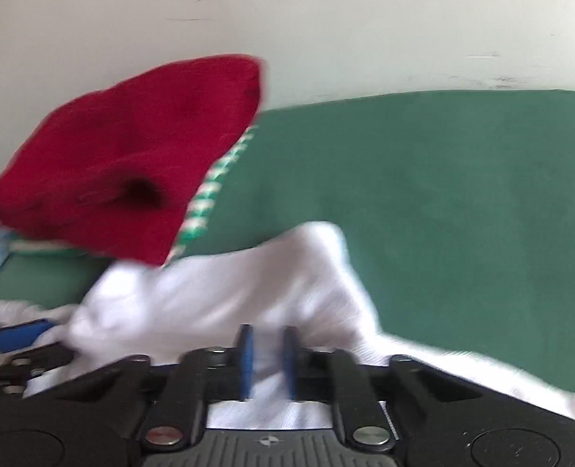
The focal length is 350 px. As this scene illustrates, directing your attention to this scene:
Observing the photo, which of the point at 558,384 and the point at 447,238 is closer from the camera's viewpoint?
the point at 558,384

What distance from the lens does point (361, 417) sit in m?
0.061

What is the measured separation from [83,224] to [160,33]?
0.216 meters

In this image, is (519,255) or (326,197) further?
(326,197)

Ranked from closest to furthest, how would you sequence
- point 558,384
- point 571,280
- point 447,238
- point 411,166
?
point 558,384 → point 571,280 → point 447,238 → point 411,166

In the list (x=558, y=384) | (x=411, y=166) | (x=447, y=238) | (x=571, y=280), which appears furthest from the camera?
(x=411, y=166)

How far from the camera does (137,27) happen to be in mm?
300

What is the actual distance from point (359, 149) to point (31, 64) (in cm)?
46.1

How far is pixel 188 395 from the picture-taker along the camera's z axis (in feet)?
0.221

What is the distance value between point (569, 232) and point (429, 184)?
104 mm

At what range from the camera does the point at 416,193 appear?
0.750ft

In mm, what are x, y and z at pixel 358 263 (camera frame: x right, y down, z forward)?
(42, 17, 204)

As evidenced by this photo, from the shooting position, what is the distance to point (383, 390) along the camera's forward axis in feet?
0.257

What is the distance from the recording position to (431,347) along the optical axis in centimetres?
15.1

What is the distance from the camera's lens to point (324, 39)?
26.7 cm

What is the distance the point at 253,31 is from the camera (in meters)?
0.279

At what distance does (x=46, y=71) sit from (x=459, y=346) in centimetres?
54.4

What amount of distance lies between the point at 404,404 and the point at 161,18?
0.368m

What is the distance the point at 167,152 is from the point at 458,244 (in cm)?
19.0

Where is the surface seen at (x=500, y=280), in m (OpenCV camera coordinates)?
(0.113, 0.023, 0.161)

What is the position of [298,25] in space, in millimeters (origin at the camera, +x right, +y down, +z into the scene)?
(11, -180, 264)

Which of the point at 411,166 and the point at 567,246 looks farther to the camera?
the point at 411,166

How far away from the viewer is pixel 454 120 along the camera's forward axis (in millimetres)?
265
